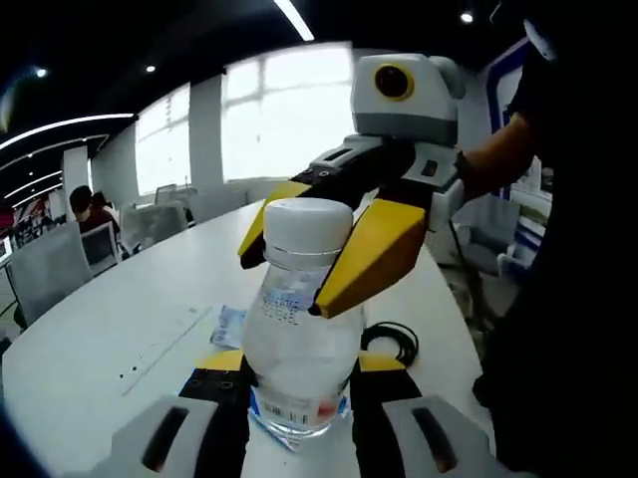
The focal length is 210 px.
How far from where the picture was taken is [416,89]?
0.271ft

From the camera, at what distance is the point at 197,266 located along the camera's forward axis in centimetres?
63.5

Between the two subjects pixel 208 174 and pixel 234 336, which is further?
pixel 208 174

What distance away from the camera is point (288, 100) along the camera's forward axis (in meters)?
1.931

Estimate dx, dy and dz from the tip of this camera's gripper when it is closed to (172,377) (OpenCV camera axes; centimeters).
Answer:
(-23.0, 16.1, 13.1)

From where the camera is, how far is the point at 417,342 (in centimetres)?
32.1

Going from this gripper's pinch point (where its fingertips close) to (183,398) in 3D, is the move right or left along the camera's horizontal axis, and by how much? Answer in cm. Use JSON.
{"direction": "left", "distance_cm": 4.4}

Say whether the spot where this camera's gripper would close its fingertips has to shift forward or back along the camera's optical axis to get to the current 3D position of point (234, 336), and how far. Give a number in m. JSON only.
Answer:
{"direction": "forward", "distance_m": 0.217}

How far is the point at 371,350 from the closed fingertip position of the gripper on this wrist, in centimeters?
25.5

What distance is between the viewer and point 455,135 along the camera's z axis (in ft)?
0.305

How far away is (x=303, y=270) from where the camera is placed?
0.073 meters

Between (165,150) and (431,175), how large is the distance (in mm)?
3931

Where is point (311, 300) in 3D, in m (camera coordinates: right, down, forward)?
(0.000, 0.017, 0.073)

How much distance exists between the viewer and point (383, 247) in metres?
0.072

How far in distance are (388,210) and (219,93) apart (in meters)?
3.144

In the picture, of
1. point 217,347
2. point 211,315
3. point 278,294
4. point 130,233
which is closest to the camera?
point 278,294

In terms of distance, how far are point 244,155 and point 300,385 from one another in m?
2.751

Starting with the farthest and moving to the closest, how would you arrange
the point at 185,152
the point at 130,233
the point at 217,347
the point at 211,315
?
the point at 185,152, the point at 130,233, the point at 211,315, the point at 217,347

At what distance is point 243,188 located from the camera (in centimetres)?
254.0

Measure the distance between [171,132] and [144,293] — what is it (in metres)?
3.364

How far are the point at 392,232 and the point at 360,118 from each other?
0.101 metres

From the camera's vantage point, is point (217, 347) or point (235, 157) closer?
point (217, 347)

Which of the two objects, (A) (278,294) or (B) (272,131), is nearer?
(A) (278,294)

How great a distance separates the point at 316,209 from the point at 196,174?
10.649 ft

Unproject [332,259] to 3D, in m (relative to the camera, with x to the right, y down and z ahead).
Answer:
(0.008, 0.002, 0.075)

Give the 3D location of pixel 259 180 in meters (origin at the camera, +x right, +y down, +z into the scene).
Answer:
(-0.620, -0.888, 2.446)

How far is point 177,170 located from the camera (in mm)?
2734
